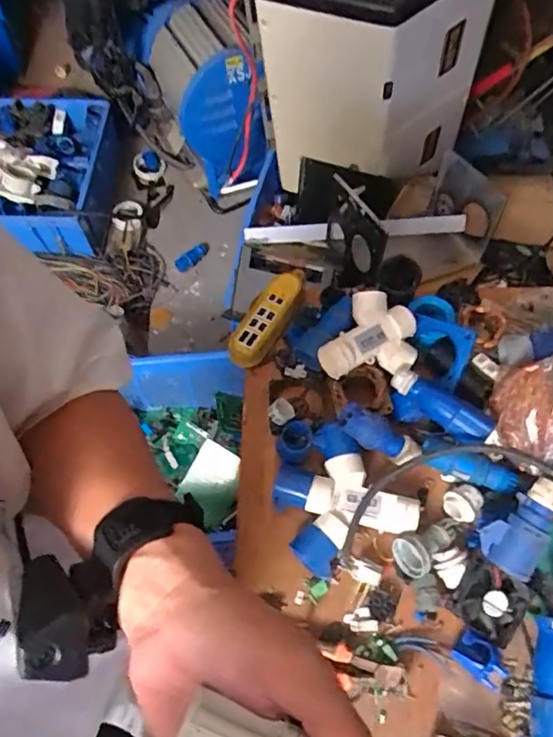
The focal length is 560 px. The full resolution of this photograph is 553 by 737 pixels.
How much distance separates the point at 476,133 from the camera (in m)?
1.51

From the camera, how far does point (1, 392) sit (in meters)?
0.32

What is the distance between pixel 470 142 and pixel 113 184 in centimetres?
124.2

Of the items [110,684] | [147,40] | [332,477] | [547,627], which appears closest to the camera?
[110,684]

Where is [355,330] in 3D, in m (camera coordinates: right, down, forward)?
(0.113, -0.055, 0.793)

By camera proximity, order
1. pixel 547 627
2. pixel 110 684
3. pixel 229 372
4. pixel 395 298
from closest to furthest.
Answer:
pixel 110 684 → pixel 547 627 → pixel 395 298 → pixel 229 372

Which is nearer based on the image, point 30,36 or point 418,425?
point 418,425

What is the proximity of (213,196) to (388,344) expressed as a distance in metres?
1.26

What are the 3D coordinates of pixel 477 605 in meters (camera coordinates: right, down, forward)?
(0.244, 0.287, 0.673)

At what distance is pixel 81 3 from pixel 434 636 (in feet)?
5.68

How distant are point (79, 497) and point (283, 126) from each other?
1190 millimetres

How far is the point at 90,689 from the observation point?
0.40 m

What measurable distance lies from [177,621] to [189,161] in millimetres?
1820

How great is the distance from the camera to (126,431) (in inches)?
14.73

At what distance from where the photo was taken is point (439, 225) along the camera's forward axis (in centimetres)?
128.0

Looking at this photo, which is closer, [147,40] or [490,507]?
[490,507]

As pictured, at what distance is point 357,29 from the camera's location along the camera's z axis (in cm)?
98.3

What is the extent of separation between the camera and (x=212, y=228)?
1.87 m

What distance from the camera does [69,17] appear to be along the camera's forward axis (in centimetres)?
159.3

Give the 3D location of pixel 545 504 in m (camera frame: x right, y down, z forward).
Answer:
(0.317, 0.161, 0.655)

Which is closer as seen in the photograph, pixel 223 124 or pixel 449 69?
pixel 449 69

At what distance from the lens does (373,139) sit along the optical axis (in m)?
1.22

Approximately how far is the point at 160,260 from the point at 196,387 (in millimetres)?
600
